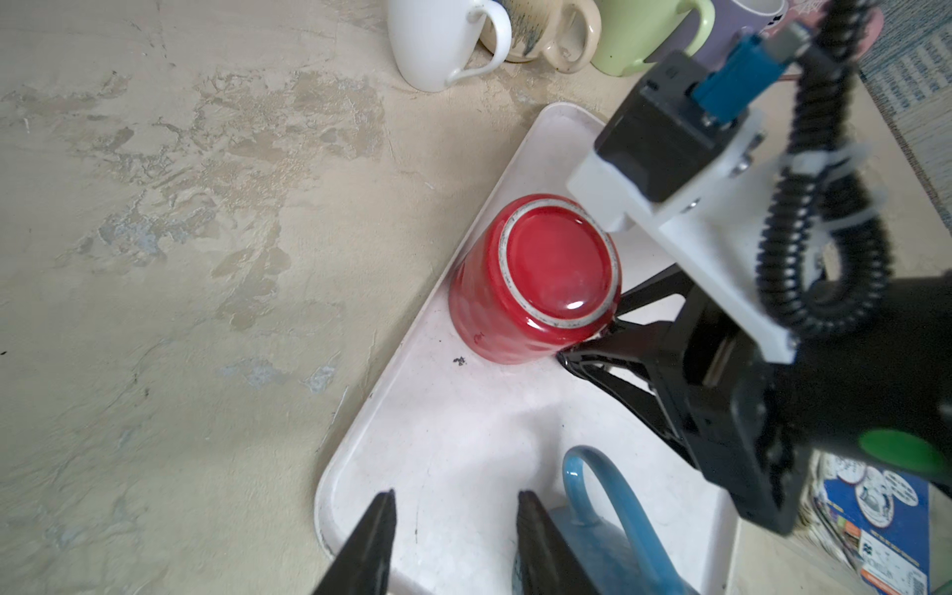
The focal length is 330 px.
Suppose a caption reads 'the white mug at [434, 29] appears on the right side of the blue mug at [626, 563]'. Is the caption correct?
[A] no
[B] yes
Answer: A
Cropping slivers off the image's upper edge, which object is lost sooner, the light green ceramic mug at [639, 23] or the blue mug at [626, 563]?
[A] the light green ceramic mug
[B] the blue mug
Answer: A
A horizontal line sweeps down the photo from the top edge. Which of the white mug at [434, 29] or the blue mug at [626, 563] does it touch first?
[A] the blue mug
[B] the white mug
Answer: B
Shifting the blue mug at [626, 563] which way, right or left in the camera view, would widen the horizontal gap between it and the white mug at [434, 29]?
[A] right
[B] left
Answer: A
